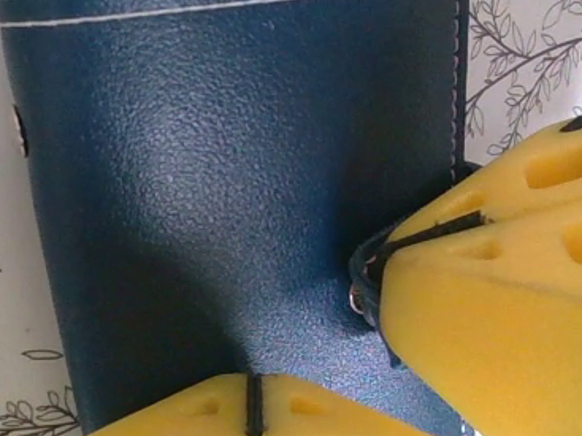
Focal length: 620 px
| range to the spot at (210, 32) | 7.6 cm |
| distance from camera to the spot at (360, 35) | 9.0 cm |
| depth to the spot at (501, 102) | 14.1 cm |
| closer: the spot at (566, 99) or the spot at (436, 244) | The spot at (436, 244) |
| viewer distance to the spot at (218, 427) | 7.4 cm |
| the spot at (390, 249) depth | 9.0 cm |
| point-to-point distance the spot at (390, 249)–the spot at (210, 32) | 3.9 cm |
